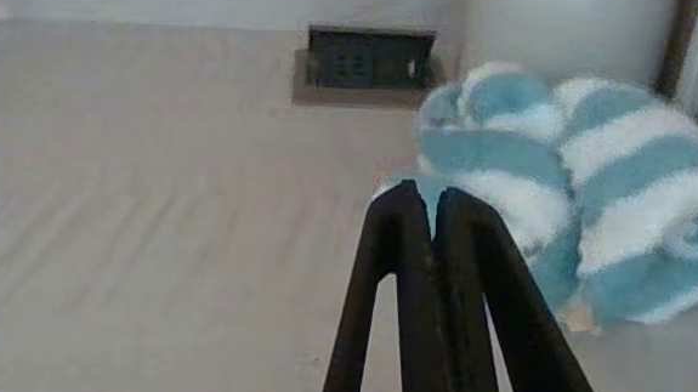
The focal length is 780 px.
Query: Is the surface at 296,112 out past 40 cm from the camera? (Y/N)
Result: Y
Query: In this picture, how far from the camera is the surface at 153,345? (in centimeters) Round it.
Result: 42 cm
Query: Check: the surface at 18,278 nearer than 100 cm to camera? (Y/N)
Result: Y
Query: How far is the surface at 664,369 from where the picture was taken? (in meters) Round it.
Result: 0.41 m
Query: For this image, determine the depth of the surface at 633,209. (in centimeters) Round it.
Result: 38 cm
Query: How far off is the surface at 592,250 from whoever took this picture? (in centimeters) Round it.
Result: 39 cm
